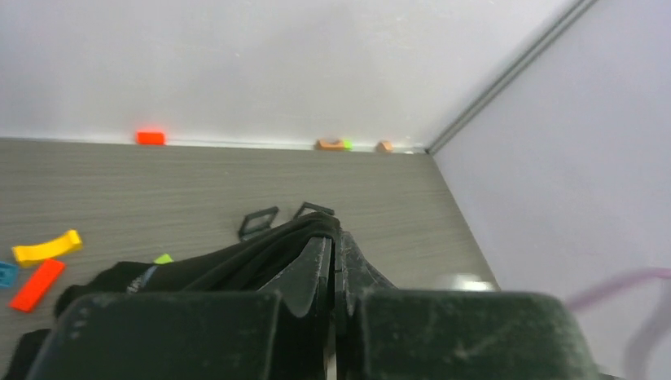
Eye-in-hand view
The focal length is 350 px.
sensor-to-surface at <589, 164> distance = 80 cm
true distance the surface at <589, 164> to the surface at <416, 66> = 46 cm
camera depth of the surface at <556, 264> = 87 cm
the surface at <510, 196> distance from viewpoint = 96 cm
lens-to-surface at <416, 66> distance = 82 cm
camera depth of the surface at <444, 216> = 102 cm
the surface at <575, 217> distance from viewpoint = 83 cm
